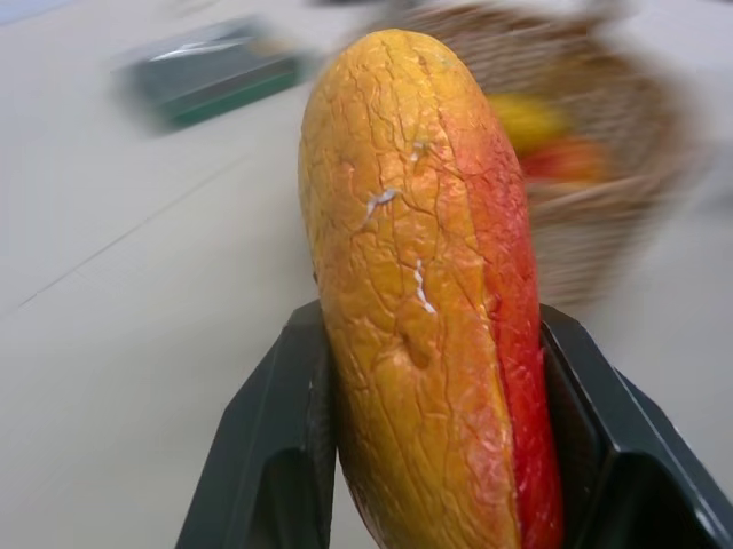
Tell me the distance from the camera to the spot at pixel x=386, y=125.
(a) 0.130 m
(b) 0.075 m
(b) 0.075 m
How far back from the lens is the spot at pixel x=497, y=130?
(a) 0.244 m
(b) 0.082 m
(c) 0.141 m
(b) 0.082 m
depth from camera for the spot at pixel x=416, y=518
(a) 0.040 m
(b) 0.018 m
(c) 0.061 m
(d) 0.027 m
(c) 0.061 m
